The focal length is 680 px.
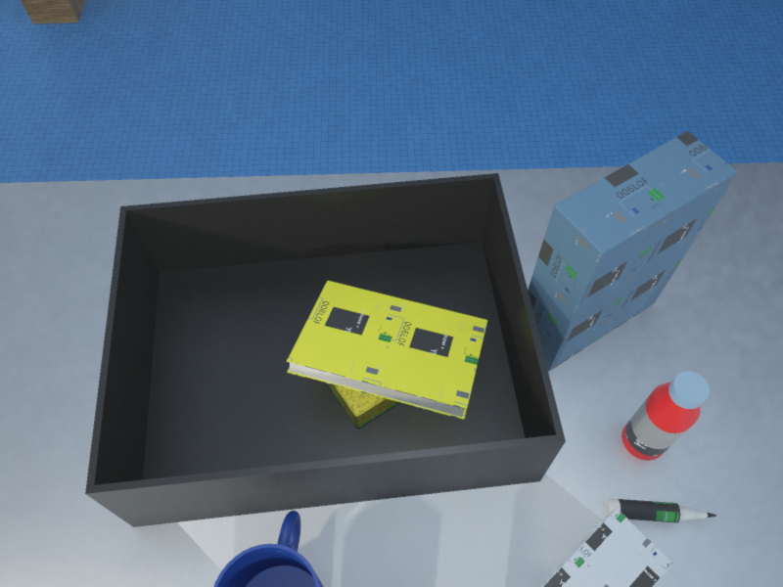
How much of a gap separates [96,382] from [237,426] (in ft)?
0.55

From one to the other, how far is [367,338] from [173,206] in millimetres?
246

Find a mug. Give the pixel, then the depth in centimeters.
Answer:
(272, 563), 62.2 centimeters

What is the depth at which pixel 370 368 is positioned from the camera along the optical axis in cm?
65.8

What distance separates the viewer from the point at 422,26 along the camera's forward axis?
204.7 cm

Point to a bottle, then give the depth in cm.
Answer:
(665,416), 61.1 cm

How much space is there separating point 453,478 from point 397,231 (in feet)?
0.96

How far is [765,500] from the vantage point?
2.200 ft

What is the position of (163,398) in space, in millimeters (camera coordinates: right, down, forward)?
(-242, 112, 726)

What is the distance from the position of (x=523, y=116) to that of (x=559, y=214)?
53.40 inches

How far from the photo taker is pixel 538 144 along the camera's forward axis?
5.900 feet

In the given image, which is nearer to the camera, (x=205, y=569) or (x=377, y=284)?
(x=205, y=569)

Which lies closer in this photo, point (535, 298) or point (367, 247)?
point (535, 298)

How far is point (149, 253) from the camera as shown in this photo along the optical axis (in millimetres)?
776

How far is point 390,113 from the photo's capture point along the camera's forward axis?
6.100 ft

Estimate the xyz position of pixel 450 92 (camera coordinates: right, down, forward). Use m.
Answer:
(0.165, -0.559, 1.901)

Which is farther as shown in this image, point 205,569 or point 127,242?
point 127,242

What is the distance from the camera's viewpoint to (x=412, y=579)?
635mm

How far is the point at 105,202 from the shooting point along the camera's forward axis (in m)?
0.87
